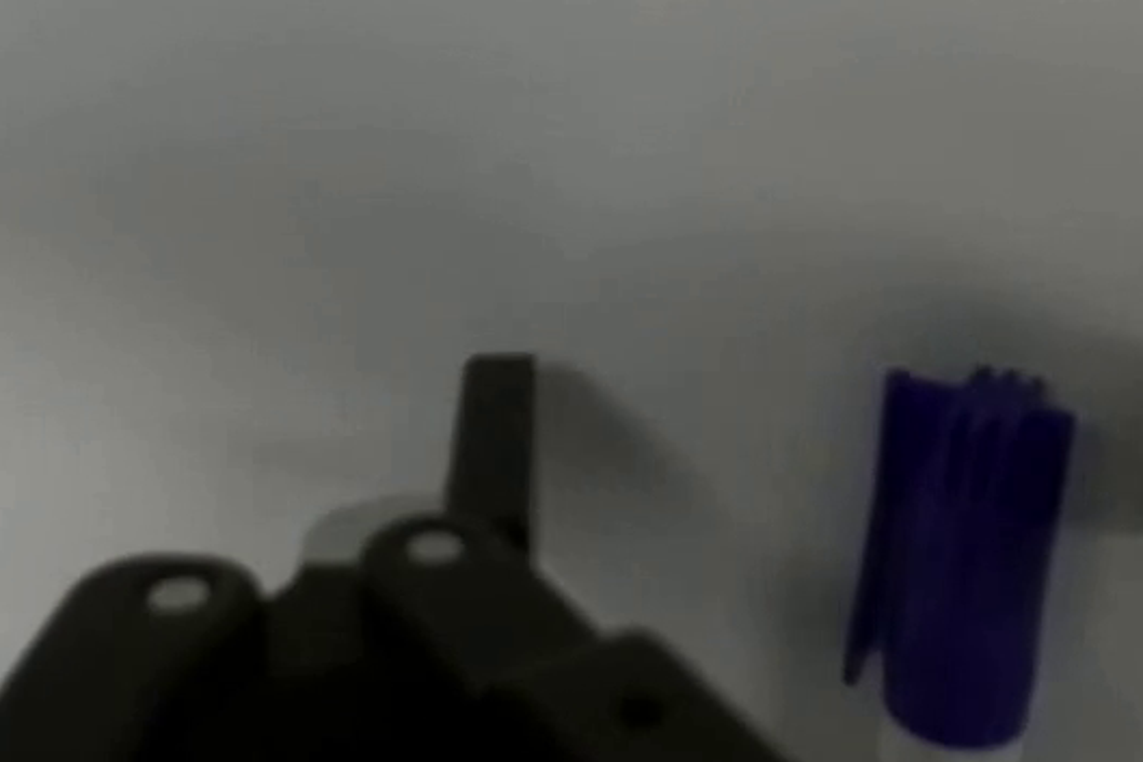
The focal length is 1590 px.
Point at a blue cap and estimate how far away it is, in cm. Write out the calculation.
Pixel: (971, 437)
Edges: (929, 741), (985, 370)
Span in pixels = sqrt((985 - 929)^2 + (741 - 370)^2) = 375 px
True span: about 3.9 cm
Depth = focal length * true span / span in pixels = 1590 * 3.9 / 375 = 16.5 cm
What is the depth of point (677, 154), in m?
0.16
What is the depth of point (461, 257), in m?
0.17
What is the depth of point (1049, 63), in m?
0.15
